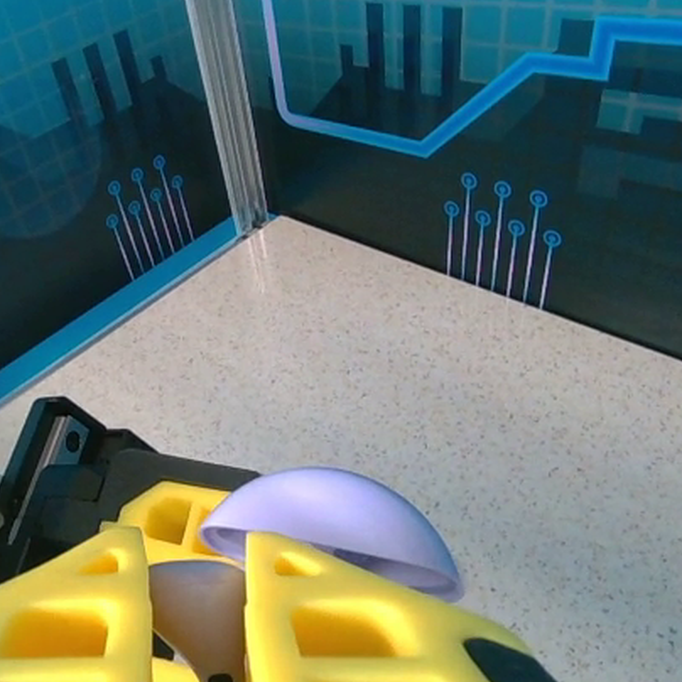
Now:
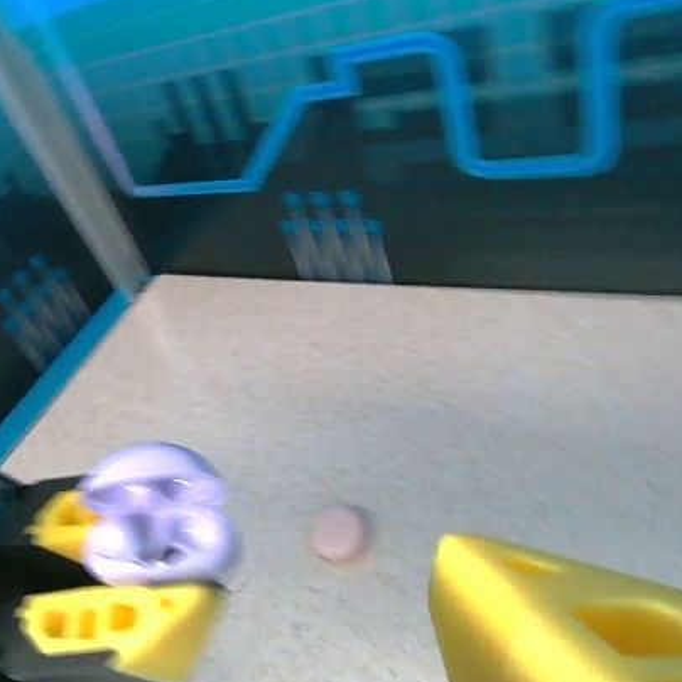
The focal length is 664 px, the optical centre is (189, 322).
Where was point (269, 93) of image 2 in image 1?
[493, 50]
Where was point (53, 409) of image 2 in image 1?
[131, 324]
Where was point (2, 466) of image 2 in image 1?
[64, 367]
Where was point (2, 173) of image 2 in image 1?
[151, 54]
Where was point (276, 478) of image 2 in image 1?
hidden
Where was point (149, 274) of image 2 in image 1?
[267, 211]
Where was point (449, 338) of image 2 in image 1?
[602, 395]
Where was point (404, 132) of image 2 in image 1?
[646, 144]
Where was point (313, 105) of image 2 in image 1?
[544, 80]
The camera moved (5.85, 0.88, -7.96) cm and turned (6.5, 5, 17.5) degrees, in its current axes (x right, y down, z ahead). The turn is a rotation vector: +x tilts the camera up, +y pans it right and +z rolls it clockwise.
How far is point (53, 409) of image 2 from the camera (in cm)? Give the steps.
Same point in image 1: (131, 324)
Lens distortion: small
Without the rotation = (131, 324) rotated by (-6.5, -5, -17.5) degrees = (87, 426)
Disparity in x = 87 − 53 = 34 px
Pixels from centre = 87 − 189 = -102 px
Depth = (focal length × move right − pixels from centre × move ahead) / disparity = (664 × 5.85 − (-102) × (-7.96)) / 34 = (3884.4 − 811.92) / 34 = 3072.48 / 34 = 90.4 cm
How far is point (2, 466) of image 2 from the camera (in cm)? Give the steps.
Same point in image 1: (64, 367)
Lens distortion: small
Without the rotation = (64, 367) rotated by (-6.5, -5, -17.5) degrees = (33, 490)
Disparity in x = 33 − 2 = 31 px
Pixels from centre = 33 − 189 = -156 px
Depth = (focal length × move right − pixels from centre × move ahead) / disparity = (664 × 5.85 − (-156) × (-7.96)) / 31 = (3884.4 − 1241.76) / 31 = 2642.64 / 31 = 85.2 cm
